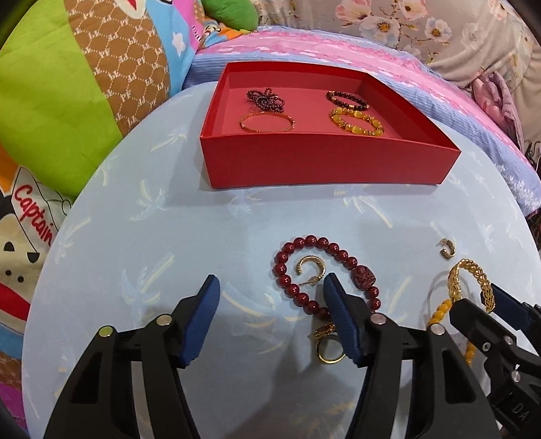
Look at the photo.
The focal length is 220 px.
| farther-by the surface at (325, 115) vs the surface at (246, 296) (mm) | 131 |
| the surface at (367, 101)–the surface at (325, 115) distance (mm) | 123 |
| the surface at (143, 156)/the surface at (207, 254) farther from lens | surface at (143, 156) |
